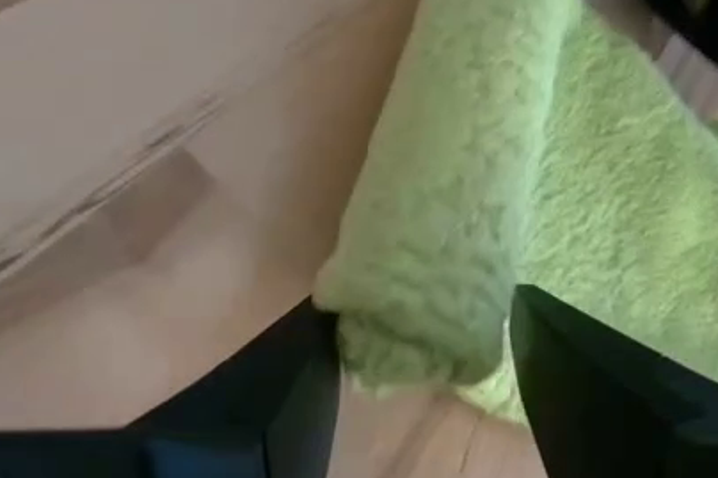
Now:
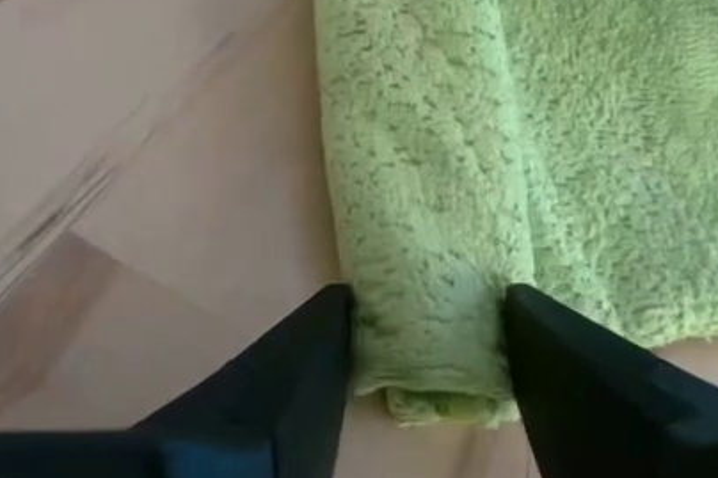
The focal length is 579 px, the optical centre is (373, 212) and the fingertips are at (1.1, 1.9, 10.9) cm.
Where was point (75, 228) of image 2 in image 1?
[187, 145]
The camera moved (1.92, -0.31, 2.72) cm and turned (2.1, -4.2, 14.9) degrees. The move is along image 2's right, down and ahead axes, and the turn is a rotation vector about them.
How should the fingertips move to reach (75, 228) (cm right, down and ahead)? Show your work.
Same point in image 1: (187, 145)
Lens distortion: small
With the camera's turn undone = (187, 145) rotated by (-2.1, 4.2, -14.9) degrees = (225, 211)
Disparity in x = 225 - 75 = 150 px
Pixels from centre = 225 - 373 = -148 px
Depth = (focal length · move right - pixels from centre · move ahead) / disparity = (579 · 1.92 - (-148) · 2.72) / 150 = (1111.68 - (-402.56)) / 150 = 1514.24 / 150 = 10.1 cm
Right of the camera = (x - centre x) · depth / focal length = (75 - 373) · 10.1 / 579 = -5.2 cm
Down from the camera = (y - centre y) · depth / focal length = (228 - 212) · 10.1 / 579 = 0.3 cm
From the fingertips = (right, down, depth) - fingertips = (-5.2, 0.3, 10.1) - (1.1, 1.9, 10.9) = (-6.3, -1.6, -0.8) cm
Would closing now pinch that exact spot? no
